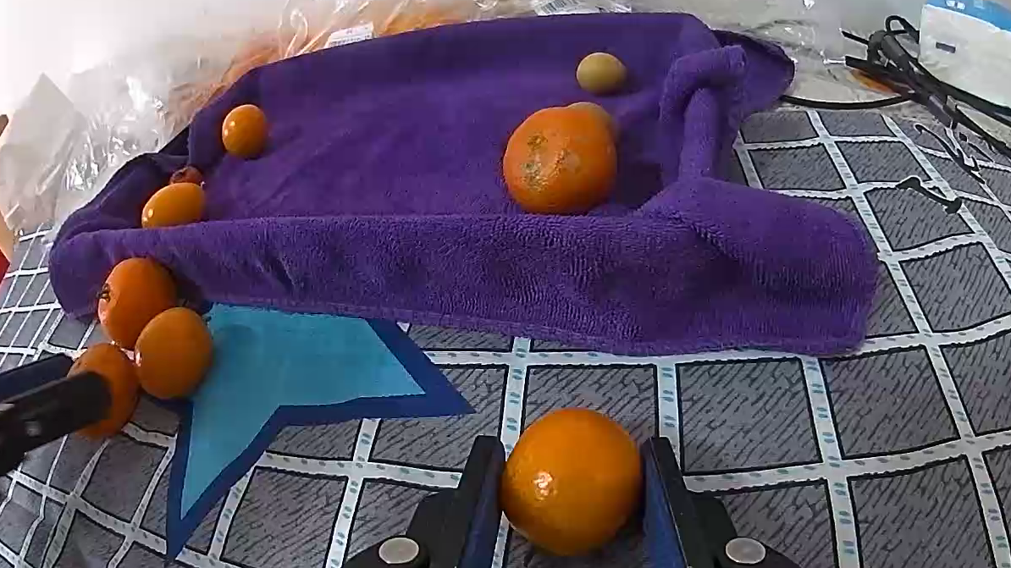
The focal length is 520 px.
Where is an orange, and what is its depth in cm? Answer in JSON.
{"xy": [571, 478], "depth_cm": 10.2}
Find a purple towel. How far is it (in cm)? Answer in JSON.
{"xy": [477, 218], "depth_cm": 13.9}
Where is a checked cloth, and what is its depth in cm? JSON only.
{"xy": [859, 489], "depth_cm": 11.1}
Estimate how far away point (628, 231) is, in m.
0.131
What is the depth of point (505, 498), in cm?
10.6
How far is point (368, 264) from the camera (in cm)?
15.4
